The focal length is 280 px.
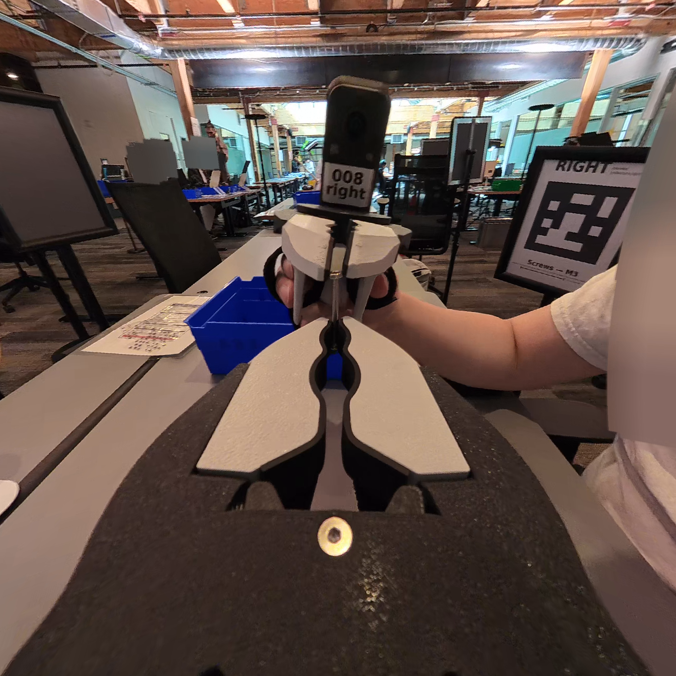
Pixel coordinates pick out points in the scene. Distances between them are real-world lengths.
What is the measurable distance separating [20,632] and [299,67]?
6829 mm

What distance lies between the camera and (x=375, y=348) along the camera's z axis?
0.105m

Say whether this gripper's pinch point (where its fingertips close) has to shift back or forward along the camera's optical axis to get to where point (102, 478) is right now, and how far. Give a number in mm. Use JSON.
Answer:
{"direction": "forward", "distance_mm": 162}

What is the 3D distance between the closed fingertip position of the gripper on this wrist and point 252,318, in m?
0.503

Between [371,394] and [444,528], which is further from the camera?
[371,394]

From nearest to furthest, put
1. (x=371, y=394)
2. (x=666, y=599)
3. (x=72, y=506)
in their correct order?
1. (x=371, y=394)
2. (x=666, y=599)
3. (x=72, y=506)

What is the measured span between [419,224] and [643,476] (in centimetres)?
208.5

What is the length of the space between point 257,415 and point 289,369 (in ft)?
0.069

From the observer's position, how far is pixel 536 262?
70.7cm

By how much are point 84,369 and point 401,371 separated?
600 millimetres

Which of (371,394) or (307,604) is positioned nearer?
(307,604)

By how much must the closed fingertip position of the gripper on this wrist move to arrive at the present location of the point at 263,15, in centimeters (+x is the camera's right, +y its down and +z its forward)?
(-106.9, -460.0, 391.0)

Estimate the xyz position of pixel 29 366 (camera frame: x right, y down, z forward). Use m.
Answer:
(-1.908, 0.177, 1.754)

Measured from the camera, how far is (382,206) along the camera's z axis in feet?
7.087

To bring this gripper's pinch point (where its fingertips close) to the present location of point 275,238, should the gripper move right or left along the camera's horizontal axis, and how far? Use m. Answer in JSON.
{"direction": "left", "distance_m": 0.348}

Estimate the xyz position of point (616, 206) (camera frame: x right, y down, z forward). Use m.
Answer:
(0.554, -0.261, 0.563)

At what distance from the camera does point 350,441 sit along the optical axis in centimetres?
7.1

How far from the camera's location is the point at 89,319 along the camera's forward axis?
2.284m

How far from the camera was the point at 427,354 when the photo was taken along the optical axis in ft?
1.101

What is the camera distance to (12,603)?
217 mm

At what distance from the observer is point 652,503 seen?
28.1 cm

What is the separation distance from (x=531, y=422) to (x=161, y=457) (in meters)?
0.428

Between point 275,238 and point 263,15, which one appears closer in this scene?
point 275,238

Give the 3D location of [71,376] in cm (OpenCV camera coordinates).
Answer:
(-43.9, 6.3, 46.7)

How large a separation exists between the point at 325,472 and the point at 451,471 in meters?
0.275

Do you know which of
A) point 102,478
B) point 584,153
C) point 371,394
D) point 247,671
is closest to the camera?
point 247,671

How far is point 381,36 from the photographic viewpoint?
441.7 cm
